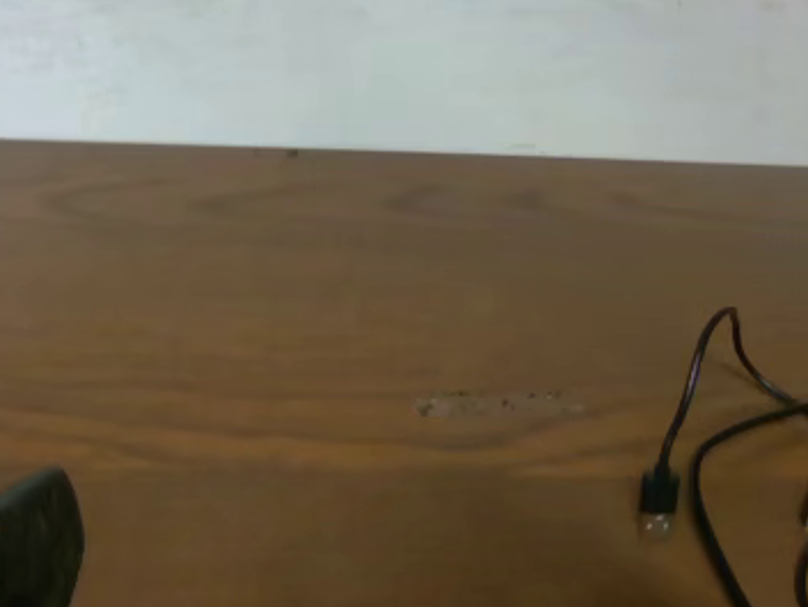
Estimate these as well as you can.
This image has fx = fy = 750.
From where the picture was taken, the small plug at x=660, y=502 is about 31 cm away.
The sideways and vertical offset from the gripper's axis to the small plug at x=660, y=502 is 9 cm right and 15 cm down.
